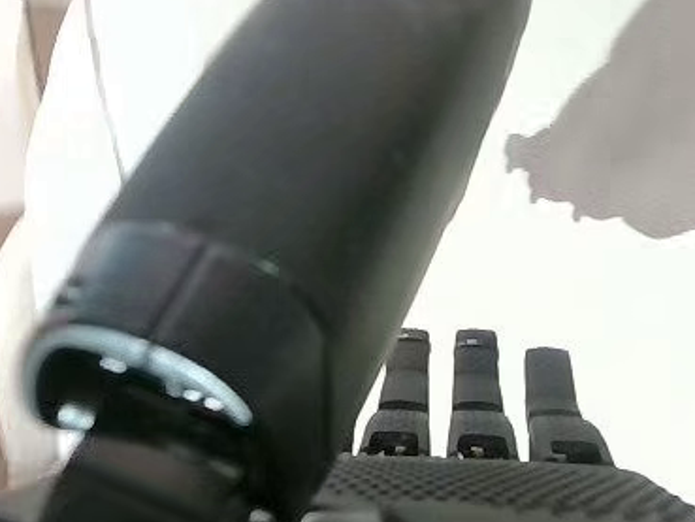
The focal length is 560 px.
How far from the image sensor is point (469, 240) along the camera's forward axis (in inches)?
12.99

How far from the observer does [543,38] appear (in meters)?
0.292

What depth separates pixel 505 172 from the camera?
0.309 meters

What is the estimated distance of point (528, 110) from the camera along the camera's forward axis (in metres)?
0.299

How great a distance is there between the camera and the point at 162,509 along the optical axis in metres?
0.049

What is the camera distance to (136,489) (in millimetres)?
49
